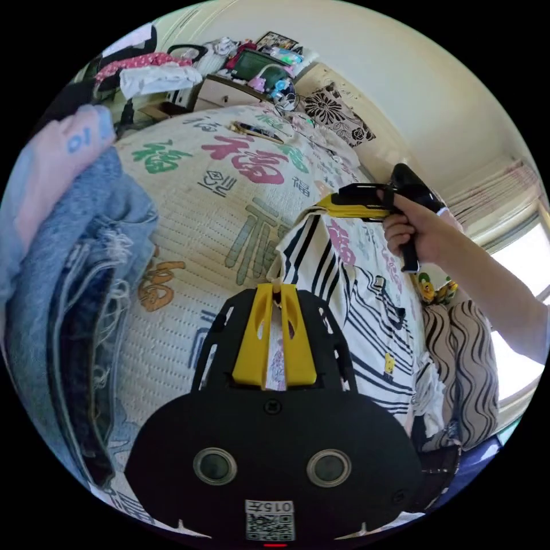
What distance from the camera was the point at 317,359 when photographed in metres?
0.07

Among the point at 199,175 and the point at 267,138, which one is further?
the point at 267,138

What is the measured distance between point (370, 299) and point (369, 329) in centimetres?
10.3

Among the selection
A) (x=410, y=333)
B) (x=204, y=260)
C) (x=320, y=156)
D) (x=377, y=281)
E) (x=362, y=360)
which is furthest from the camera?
(x=320, y=156)

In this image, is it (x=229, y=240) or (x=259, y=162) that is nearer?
(x=229, y=240)

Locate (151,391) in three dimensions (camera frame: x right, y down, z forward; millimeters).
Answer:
(-148, 129, 127)

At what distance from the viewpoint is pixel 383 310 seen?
1.538ft

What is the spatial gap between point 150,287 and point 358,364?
0.44 m

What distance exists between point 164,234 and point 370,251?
0.67m

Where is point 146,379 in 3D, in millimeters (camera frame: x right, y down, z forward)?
(-153, 116, 130)

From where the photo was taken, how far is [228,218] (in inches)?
10.49

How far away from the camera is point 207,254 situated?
0.737 ft

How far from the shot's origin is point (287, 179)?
43.0 cm

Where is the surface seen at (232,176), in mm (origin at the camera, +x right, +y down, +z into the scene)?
(-99, -235, 311)

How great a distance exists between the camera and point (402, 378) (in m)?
0.45

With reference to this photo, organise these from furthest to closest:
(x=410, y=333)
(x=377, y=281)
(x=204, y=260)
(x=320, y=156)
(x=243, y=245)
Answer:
(x=320, y=156)
(x=410, y=333)
(x=377, y=281)
(x=243, y=245)
(x=204, y=260)

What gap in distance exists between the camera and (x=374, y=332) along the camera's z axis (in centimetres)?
40.7

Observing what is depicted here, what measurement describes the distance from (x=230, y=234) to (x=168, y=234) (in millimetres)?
101

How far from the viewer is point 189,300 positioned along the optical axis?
190mm

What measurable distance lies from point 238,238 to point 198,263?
0.09 metres

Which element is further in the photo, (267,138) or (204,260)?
(267,138)

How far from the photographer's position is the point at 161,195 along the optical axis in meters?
0.21

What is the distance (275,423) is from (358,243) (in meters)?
0.61
